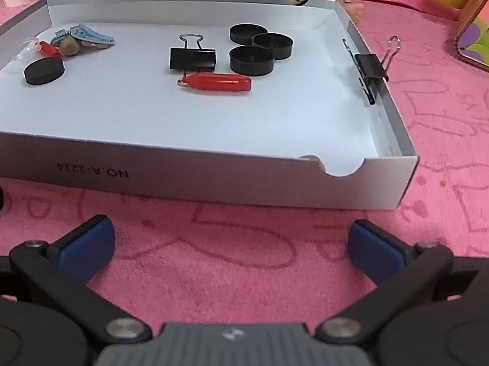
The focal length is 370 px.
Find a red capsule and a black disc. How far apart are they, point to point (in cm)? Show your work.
Red capsule: pixel (220, 83), depth ≈ 24.4 cm
Black disc: pixel (44, 73), depth ≈ 25.6 cm
Gap in the image plane ≈ 13.7 cm
Depth gap = 25.6 - 24.4 = 1.2 cm
Distance = √(gap in the image plane² + depth gap²) = √(13.7² + 1.2²) = 13.8 cm
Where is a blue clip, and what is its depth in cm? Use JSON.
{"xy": [88, 36], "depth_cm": 29.3}
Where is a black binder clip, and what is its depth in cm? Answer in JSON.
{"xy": [192, 59], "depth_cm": 26.5}
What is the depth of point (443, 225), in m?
0.163
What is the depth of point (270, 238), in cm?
15.9
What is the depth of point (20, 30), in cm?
30.1
